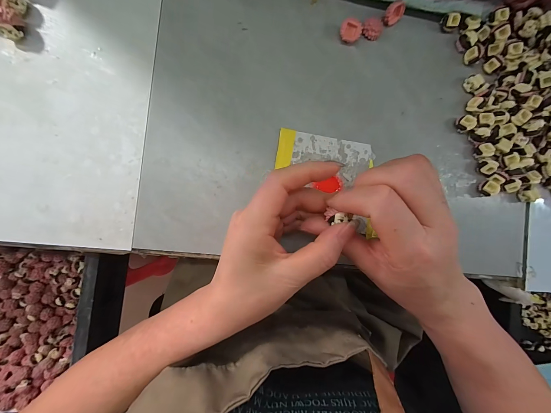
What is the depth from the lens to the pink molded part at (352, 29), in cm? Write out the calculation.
Opposite edges: (351, 17), (351, 43)
True size parallel to the image plane ≈ 2.6 cm
Size in the image = 43 - 17 = 26 px
Focal length ≈ 240 px
Distance from the camera = focal length * true size / size in the image = 240 * 2.6 / 26 = 24.0 cm
